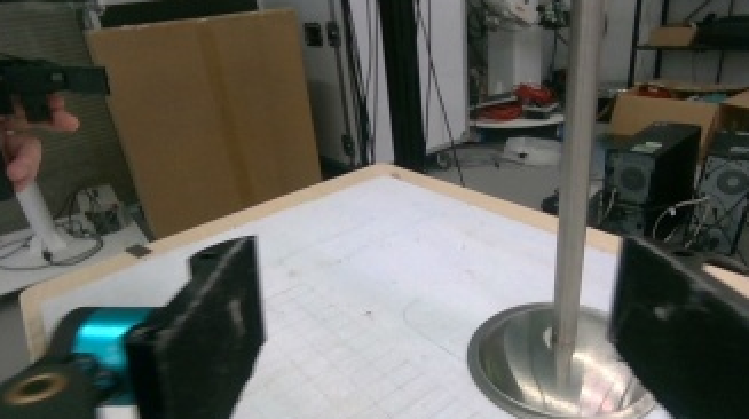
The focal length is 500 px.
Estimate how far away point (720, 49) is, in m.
2.610
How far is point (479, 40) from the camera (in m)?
3.052
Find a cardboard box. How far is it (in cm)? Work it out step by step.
Location: (207, 101)
Edges: (119, 137), (304, 75)
Size in the image = √((304 - 119)² + (137 - 75)²) = 195 px
Physical size ≈ 73.3 cm
Depth = focal length · physical size / size in the image = 500 · 73.3 / 195 = 187.9 cm
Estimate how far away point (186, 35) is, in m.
1.764
